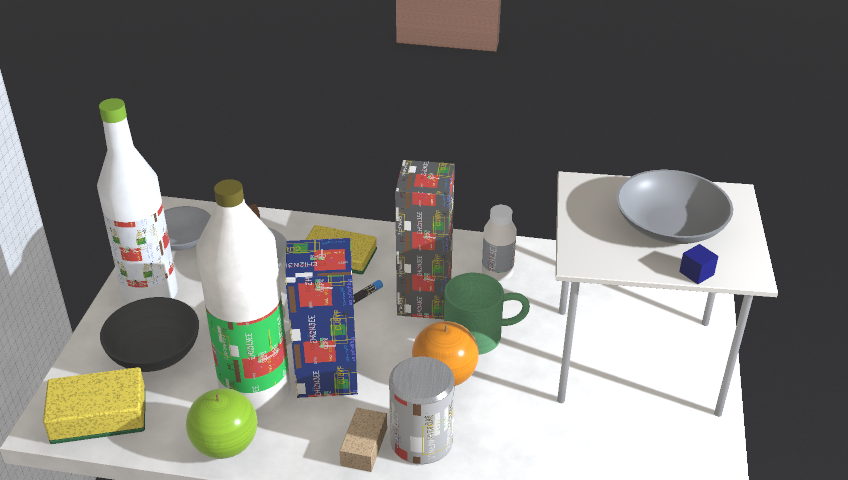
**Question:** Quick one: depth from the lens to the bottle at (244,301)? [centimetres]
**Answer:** 118

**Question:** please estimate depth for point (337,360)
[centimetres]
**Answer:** 128

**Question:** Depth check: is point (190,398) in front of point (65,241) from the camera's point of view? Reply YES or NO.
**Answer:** YES

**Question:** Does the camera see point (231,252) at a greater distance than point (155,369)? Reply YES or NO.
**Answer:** NO

